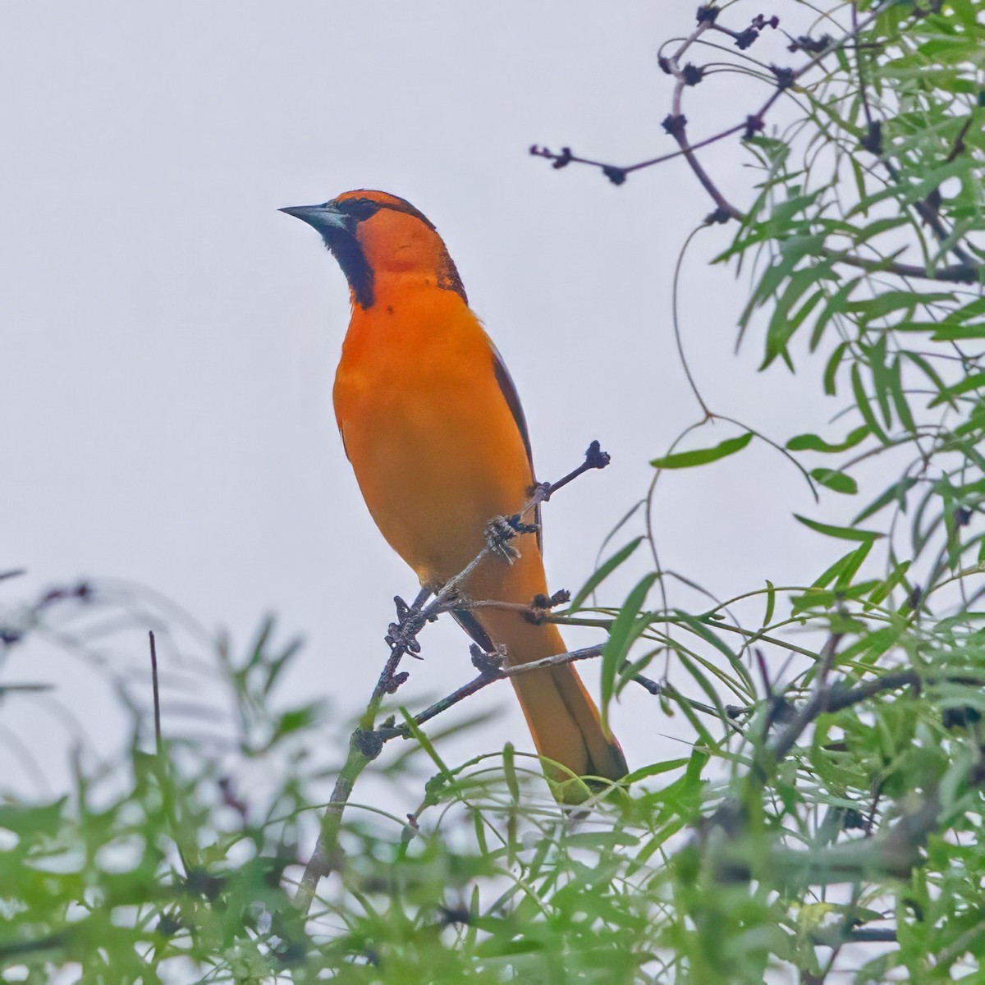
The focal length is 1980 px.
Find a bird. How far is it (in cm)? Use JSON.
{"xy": [452, 460], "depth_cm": 50.6}
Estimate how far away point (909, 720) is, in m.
0.292
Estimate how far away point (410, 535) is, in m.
0.520
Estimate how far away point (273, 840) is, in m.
0.260
